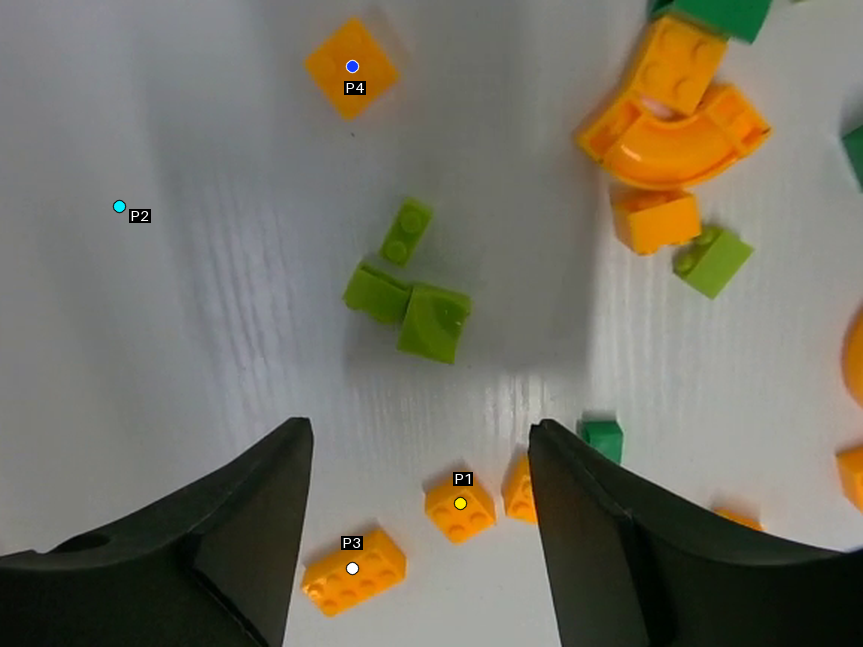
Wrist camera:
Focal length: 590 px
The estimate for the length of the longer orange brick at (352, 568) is 3.3 cm.
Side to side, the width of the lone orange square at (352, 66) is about 1.6 cm.
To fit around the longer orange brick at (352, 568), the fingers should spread 1.9 cm.
